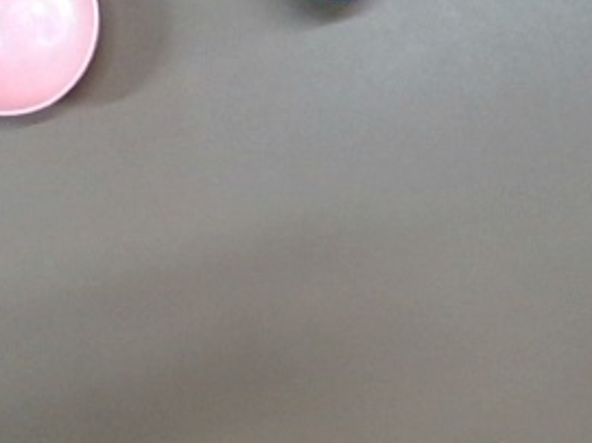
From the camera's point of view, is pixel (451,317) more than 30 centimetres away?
Yes

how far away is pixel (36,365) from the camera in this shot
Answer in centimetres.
65.8 centimetres

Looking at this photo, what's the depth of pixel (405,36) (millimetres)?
604 millimetres

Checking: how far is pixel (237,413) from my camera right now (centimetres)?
65.2 centimetres

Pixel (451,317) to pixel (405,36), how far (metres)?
0.208 metres

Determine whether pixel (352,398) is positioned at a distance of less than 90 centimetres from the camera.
Yes

